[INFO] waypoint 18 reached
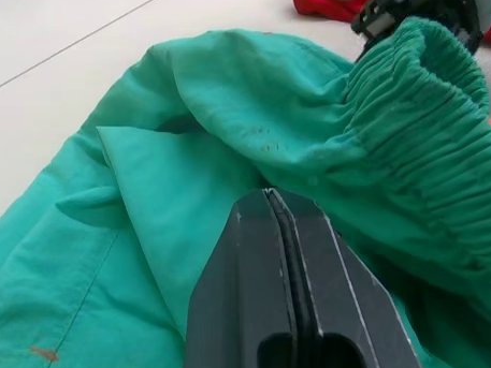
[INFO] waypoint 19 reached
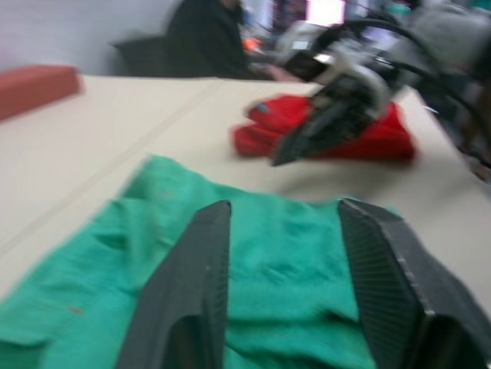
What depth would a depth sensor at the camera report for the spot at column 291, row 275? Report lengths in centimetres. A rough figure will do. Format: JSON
{"result_cm": 20}
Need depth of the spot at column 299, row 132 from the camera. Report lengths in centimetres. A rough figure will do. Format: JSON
{"result_cm": 29}
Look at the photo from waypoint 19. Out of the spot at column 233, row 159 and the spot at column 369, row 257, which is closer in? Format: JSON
{"result": "spot at column 369, row 257"}
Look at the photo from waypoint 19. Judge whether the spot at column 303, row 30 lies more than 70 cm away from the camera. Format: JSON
{"result": false}
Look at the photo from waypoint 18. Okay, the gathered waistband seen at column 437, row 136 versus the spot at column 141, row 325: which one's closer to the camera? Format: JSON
{"result": "gathered waistband seen at column 437, row 136"}
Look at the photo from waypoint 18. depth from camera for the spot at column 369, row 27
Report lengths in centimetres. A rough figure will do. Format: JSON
{"result_cm": 25}
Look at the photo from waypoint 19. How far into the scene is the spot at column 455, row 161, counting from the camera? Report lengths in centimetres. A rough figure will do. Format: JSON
{"result_cm": 41}
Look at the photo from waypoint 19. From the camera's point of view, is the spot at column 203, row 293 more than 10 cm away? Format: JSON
{"result": false}
